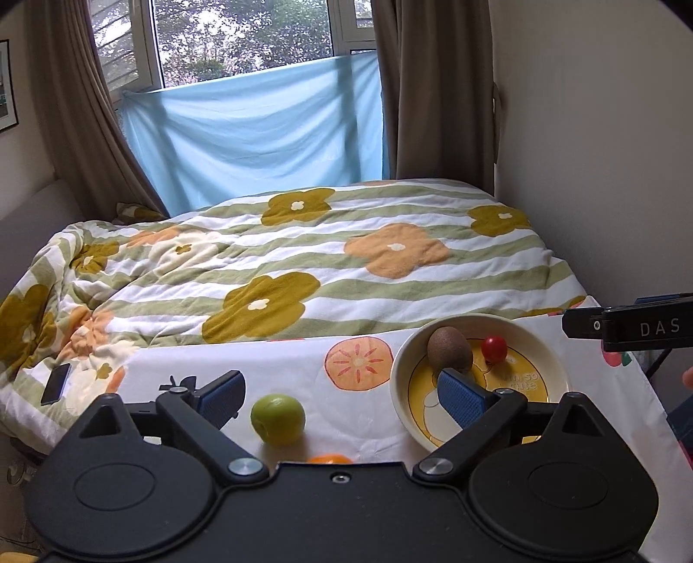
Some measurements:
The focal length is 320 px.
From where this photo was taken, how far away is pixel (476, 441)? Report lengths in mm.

Around 70 millimeters

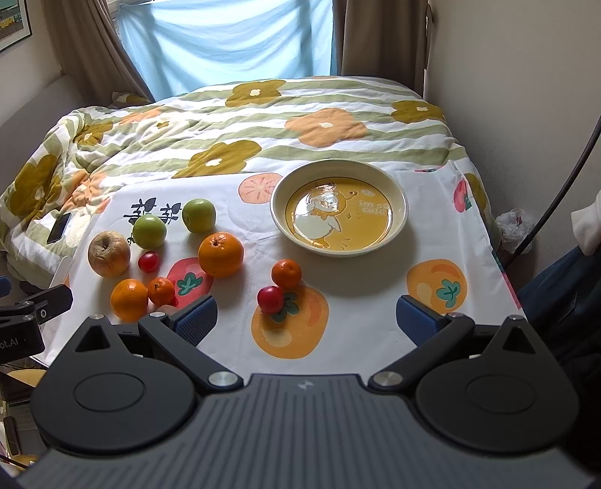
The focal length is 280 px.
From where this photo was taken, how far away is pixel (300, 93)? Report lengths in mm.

Around 1123 millimeters

